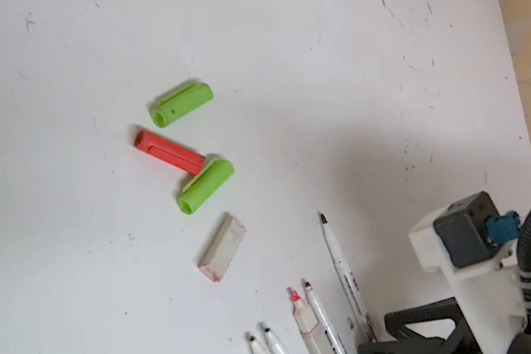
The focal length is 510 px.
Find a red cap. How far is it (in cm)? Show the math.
Pixel: (168, 151)
Edges: (138, 137), (203, 167)
Apparent size = √((203 - 138)² + (167 - 137)²) = 72 px
True size ≈ 3.9 cm
Depth = focal length × true size / apparent size = 510 × 3.9 / 72 = 27.6 cm
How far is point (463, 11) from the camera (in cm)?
63.4
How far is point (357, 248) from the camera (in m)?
0.396
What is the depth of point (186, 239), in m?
0.291
